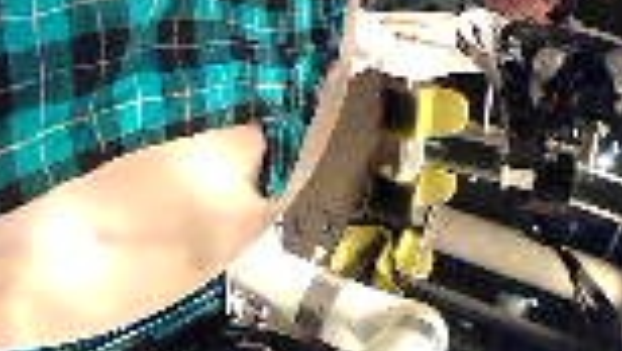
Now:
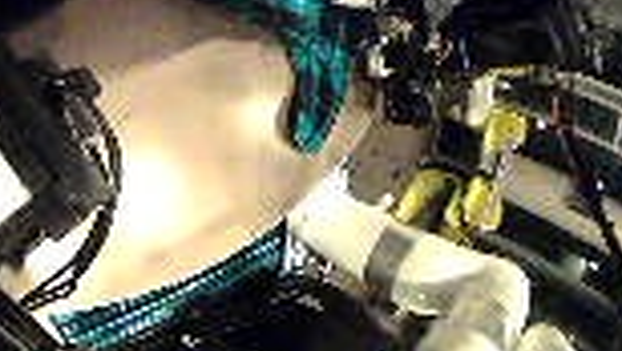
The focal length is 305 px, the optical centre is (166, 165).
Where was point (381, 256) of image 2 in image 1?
[311, 302]
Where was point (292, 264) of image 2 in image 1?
[232, 309]
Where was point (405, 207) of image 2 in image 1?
[336, 259]
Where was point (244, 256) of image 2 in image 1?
[188, 302]
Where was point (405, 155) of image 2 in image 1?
[338, 211]
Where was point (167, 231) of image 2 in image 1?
[129, 278]
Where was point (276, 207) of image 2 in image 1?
[219, 260]
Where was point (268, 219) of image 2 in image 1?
[213, 270]
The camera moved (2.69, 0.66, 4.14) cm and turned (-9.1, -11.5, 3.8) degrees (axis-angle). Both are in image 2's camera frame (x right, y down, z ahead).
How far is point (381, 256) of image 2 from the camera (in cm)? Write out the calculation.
Same point in image 1: (311, 302)
Lens distortion: too large to triangulate
Depth ≈ 30.4 cm
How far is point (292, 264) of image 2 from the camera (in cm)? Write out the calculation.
Same point in image 1: (232, 309)
Lens distortion: too large to triangulate
Depth ≈ 44.8 cm
